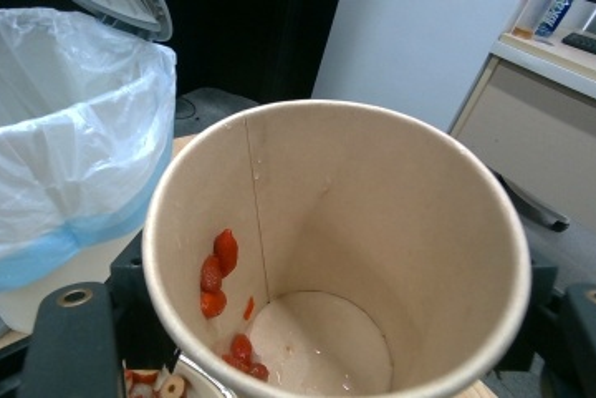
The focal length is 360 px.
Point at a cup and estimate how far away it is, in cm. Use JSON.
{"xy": [338, 249], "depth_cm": 14.1}
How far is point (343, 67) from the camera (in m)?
1.707
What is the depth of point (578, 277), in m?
1.405
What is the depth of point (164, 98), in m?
0.295
